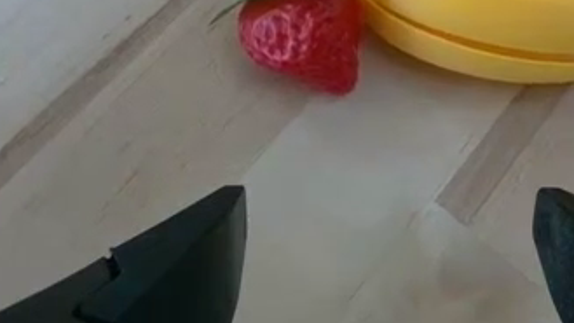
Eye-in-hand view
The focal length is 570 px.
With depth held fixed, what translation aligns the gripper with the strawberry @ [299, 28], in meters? left 0.020 m and up 0.028 m
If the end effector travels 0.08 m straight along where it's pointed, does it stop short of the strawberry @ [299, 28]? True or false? false
